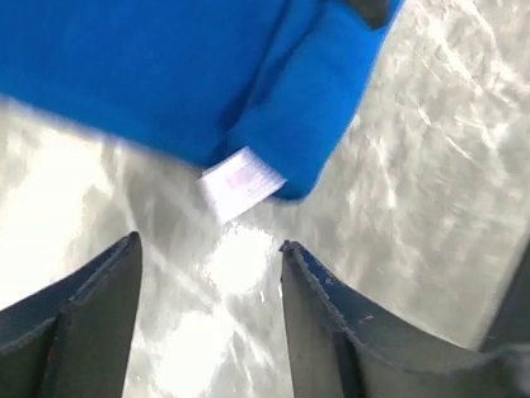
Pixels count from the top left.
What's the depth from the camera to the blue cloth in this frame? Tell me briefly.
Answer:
25.3 centimetres from the camera.
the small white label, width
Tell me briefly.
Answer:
About 3.1 centimetres across.
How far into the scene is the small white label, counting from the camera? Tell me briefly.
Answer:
About 22.6 centimetres.
